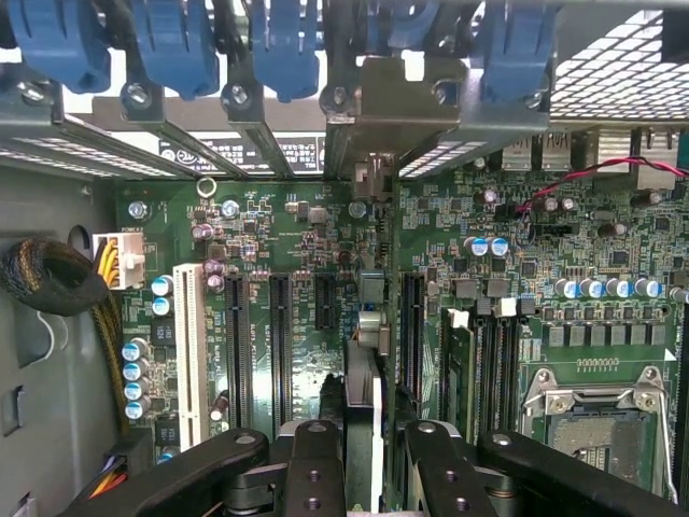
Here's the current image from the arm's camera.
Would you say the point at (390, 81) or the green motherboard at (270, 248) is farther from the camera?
The green motherboard at (270, 248).

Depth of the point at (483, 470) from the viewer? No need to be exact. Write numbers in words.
Nine centimetres.

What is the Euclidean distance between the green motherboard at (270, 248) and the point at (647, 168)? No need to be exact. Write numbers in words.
Sixteen centimetres.

